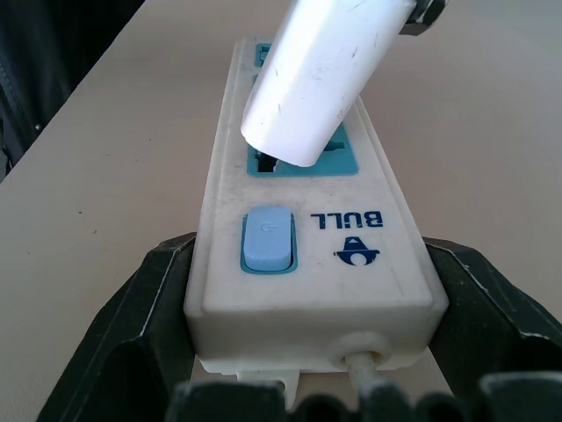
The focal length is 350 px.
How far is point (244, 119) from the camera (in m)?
0.097
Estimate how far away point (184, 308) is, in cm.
7.0
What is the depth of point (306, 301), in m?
0.071
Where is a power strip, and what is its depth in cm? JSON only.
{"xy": [308, 272], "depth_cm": 7.6}
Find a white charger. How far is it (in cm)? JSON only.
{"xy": [318, 80], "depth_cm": 7.8}
